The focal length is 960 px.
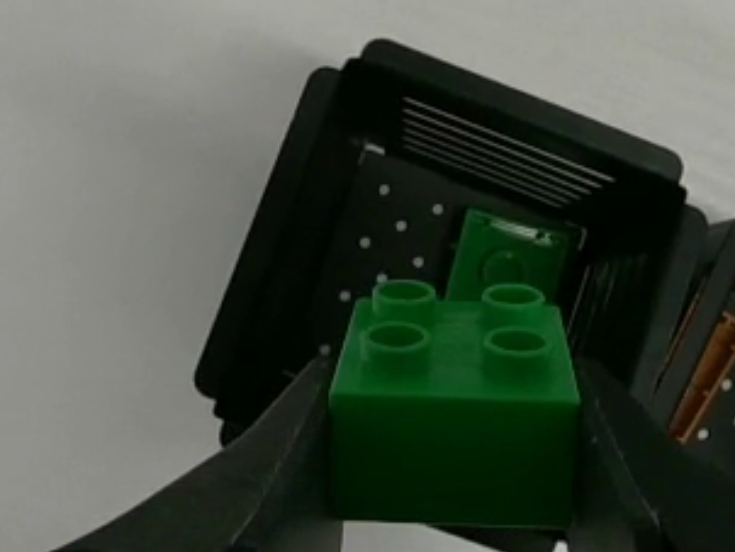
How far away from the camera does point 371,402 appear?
12.1cm

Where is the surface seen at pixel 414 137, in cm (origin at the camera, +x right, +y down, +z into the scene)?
(1.2, -3.5, 24.2)

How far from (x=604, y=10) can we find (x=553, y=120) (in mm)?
138

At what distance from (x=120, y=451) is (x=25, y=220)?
7.5 cm

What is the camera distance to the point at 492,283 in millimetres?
277

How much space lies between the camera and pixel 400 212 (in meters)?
0.28

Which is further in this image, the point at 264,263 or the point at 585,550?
the point at 264,263

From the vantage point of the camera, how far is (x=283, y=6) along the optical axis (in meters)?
0.30

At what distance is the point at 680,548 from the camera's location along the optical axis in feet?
0.24

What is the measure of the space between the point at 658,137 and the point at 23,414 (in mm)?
211

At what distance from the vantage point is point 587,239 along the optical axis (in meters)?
0.27

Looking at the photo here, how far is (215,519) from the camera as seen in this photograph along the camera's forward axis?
0.283 feet

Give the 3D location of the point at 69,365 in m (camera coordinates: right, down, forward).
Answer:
(-0.088, 0.026, 0.297)

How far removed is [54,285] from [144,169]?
0.04 m

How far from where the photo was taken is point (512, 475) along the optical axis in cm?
12.2

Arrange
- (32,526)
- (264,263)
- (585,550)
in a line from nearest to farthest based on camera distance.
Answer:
(585,550) < (264,263) < (32,526)

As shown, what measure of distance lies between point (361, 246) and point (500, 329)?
0.494 feet

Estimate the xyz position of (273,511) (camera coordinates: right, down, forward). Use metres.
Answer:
(-0.008, 0.021, 0.088)

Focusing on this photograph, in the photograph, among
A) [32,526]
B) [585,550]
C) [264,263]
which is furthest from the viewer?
[32,526]

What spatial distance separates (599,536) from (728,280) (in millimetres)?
98

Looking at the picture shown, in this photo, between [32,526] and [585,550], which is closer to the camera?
[585,550]

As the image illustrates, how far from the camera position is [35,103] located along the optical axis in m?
0.30
